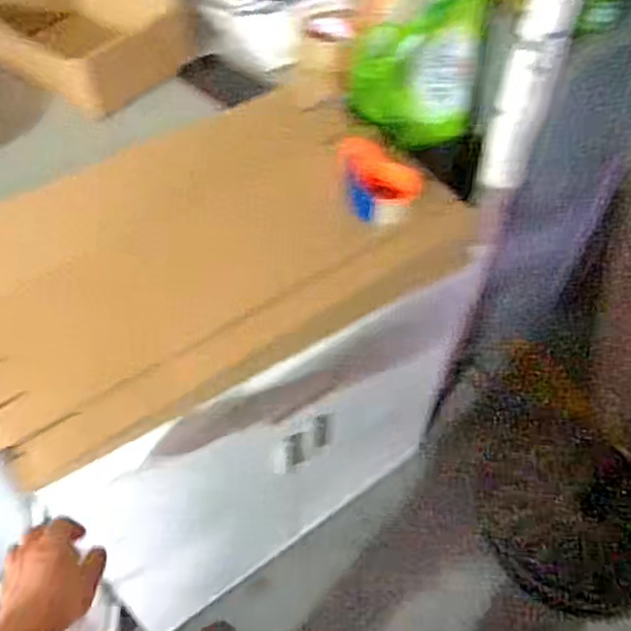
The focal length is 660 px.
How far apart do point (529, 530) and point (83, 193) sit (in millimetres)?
1049

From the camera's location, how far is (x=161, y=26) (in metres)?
1.055

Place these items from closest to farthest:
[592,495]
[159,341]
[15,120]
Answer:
[159,341]
[15,120]
[592,495]

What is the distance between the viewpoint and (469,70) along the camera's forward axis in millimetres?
1091

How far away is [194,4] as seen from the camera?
1.081 m

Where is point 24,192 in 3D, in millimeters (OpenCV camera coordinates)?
(-431, -183, 962)

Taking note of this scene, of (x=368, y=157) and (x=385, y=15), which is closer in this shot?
(x=368, y=157)

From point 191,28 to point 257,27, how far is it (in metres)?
0.109

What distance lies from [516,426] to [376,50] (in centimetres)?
78.9

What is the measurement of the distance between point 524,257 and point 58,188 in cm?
89.3

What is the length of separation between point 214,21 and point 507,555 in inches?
45.26

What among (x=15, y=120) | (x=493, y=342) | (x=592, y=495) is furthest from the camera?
(x=493, y=342)

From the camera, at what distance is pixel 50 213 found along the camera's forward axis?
0.950 metres

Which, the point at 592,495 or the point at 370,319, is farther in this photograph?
the point at 592,495

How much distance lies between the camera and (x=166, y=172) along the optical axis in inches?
40.31

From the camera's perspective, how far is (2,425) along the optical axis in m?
0.751

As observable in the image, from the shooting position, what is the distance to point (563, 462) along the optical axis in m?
1.306

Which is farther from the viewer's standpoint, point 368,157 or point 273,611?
point 273,611

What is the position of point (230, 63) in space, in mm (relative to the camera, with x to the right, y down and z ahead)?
(-144, -425, 1100)

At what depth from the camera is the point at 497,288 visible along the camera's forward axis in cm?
139.3

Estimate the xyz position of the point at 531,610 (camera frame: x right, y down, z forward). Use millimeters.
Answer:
(420, 572, 1287)

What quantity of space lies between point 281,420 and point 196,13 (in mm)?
677

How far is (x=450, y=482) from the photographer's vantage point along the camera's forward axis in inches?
55.49
